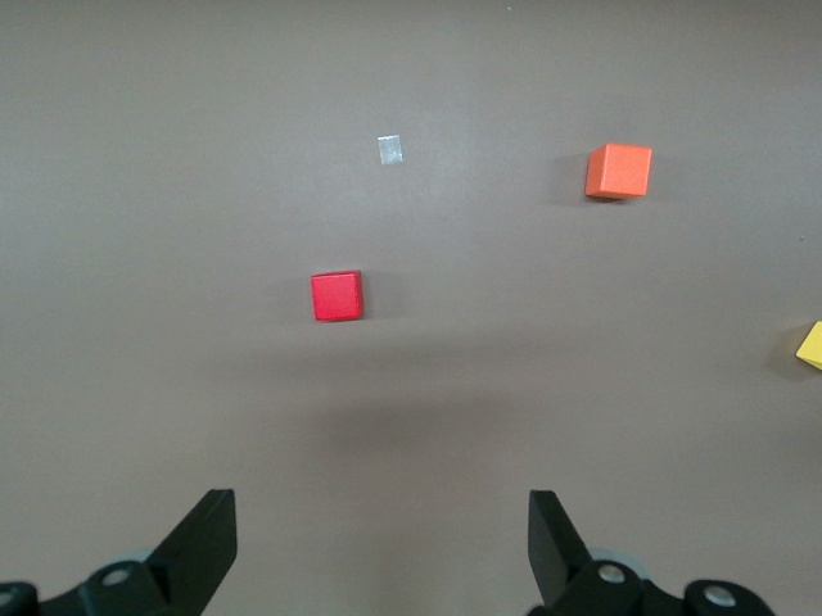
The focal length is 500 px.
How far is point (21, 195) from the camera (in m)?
0.550
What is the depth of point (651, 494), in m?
0.624
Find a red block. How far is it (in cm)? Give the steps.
Pixel: (335, 289)
Endpoints: (335, 272), (339, 320)
Apparent size = √((339 - 335)² + (320 - 272)²) = 48 px
Physical size ≈ 5.2 cm
Depth = focal length · physical size / apparent size = 500 · 5.2 / 48 = 54.2 cm
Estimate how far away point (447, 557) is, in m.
0.631
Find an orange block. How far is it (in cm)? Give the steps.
Pixel: (618, 166)
Endpoints: (589, 168), (649, 174)
Apparent size = √((649 - 589)² + (174 - 168)²) = 60 px
Physical size ≈ 6.1 cm
Depth = focal length · physical size / apparent size = 500 · 6.1 / 60 = 50.8 cm
